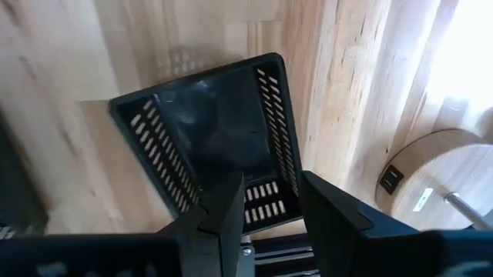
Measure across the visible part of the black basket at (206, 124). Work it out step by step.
Actual size ≈ 11.2 cm
Edges: (147, 174), (295, 133)
Size in the image = √((295 - 147)² + (174 - 133)²) = 154 px
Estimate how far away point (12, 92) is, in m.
0.19
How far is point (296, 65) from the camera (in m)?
0.21
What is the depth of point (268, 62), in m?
0.16
